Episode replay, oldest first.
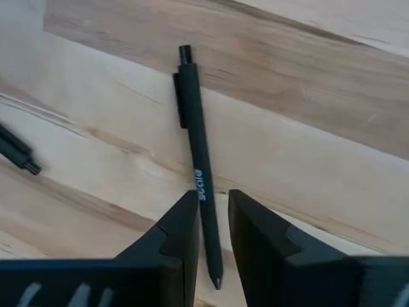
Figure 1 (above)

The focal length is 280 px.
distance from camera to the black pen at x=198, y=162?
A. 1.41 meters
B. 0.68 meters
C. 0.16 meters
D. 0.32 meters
C
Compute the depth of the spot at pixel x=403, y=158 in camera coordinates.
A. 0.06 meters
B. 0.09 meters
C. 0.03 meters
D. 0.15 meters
D
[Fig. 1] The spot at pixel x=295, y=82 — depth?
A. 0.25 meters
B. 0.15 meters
B
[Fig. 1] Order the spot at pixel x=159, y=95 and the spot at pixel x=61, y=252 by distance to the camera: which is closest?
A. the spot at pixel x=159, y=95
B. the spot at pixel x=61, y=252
A
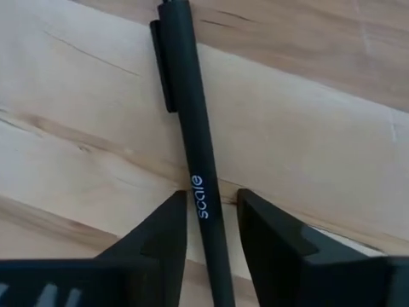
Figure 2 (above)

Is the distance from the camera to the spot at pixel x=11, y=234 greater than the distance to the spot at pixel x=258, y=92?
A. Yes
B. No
A
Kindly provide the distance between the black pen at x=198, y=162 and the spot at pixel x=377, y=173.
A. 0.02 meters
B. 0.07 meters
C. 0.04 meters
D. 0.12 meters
B
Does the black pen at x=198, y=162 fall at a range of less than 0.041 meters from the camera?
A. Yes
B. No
B
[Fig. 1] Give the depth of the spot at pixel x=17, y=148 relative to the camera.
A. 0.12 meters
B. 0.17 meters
B
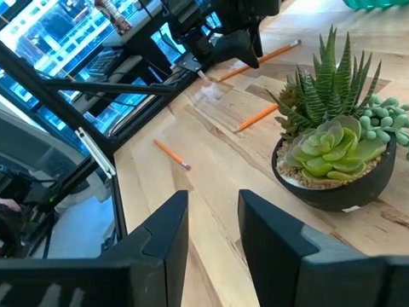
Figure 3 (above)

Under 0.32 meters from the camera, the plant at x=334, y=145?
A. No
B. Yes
B
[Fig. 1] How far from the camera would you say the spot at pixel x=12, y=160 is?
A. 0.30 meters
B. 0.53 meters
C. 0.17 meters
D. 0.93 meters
C
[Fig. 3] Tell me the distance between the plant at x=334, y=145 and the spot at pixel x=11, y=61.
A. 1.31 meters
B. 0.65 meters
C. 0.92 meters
B
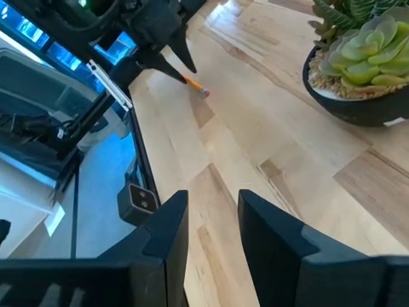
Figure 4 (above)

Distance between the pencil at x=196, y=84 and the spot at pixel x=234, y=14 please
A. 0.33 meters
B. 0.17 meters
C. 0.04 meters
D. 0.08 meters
B
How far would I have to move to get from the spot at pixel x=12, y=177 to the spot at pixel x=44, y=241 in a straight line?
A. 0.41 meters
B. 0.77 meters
B
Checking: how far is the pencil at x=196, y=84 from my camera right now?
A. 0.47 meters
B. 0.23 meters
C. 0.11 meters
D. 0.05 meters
A
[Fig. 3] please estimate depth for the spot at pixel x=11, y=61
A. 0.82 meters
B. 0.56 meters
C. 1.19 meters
B
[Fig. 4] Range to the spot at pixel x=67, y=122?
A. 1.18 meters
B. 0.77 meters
B
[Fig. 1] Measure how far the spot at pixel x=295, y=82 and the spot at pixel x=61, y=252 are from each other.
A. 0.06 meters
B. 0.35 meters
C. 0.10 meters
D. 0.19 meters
D
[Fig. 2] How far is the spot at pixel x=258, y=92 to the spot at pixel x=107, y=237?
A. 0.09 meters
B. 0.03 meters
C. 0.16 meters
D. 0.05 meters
A
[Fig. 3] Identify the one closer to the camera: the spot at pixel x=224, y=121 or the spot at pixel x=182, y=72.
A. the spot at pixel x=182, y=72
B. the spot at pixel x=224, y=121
B
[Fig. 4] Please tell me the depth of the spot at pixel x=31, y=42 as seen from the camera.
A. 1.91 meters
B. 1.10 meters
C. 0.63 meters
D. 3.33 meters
D
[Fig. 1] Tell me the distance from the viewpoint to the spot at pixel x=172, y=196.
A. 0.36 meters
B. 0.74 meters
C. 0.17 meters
C
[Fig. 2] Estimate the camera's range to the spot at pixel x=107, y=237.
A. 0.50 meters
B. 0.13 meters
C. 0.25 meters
B
